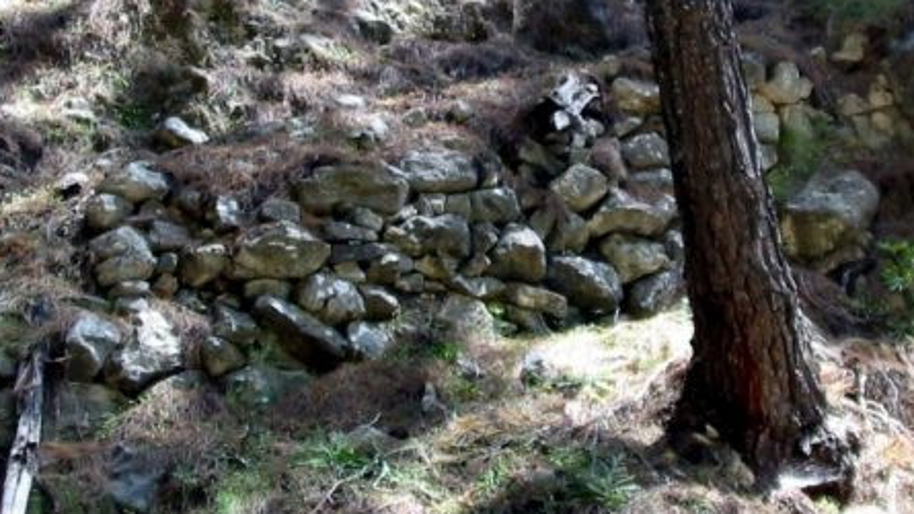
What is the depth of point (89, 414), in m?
4.672
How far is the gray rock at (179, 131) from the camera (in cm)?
614.8
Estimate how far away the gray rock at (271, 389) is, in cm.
502.0
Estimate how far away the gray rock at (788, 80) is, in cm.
725.0
